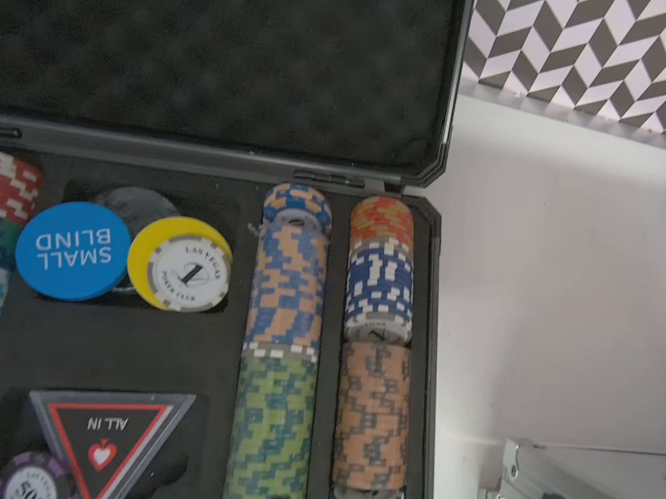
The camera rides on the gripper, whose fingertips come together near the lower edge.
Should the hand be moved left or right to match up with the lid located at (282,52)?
left
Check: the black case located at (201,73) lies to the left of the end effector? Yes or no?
yes
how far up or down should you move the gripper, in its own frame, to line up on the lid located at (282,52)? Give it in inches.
up 4 in
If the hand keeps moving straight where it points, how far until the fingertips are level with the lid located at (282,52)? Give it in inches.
about 7 in
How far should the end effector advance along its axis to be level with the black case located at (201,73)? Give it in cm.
about 18 cm
